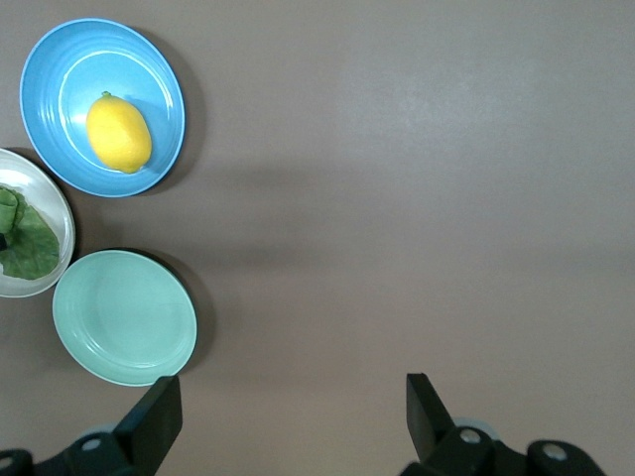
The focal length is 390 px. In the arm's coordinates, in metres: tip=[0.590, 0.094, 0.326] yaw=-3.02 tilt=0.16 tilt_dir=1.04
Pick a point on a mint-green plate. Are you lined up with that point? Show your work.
Mint-green plate: pixel (124, 316)
Where the gripper would land: (333, 225)
Offset right in the picture: about -0.288 m
Offset up in the picture: about -0.127 m
Picture right, in the arm's axes = (cos(yaw), sin(yaw)) = (cos(-3.02), sin(-3.02)) = (-0.993, -0.121)
Picture up, in the arm's axes = (-sin(yaw), cos(yaw)) = (0.121, -0.993)
Move = offset right * picture right + offset up * picture up = -0.288 * (-0.993, -0.121) + (-0.127) * (0.121, -0.993) = (0.271, 0.161) m
Target = tip + move = (0.590, 0.094) + (0.271, 0.161) = (0.861, 0.255) m
Length of the move = sqrt(0.271^2 + 0.161^2) = 0.315 m
Lined up (within 0.02 m)? 0.315 >= 0.02, so no
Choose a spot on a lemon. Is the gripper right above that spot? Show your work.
Lemon: pixel (117, 131)
Where the gripper would land: (333, 225)
Offset right in the picture: about -0.228 m
Offset up in the picture: about 0.115 m
Picture right, in the arm's axes = (cos(yaw), sin(yaw)) = (cos(-3.02), sin(-3.02)) = (-0.993, -0.121)
Picture up, in the arm's axes = (-sin(yaw), cos(yaw)) = (0.121, -0.993)
Move = offset right * picture right + offset up * picture up = -0.228 * (-0.993, -0.121) + 0.115 * (0.121, -0.993) = (0.240, -0.087) m
Target = tip + move = (0.590, 0.094) + (0.240, -0.087) = (0.830, 0.007) m
Length of the move = sqrt(0.240^2 + (-0.087)^2) = 0.255 m
Lined up (within 0.02 m)? 0.255 >= 0.02, so no
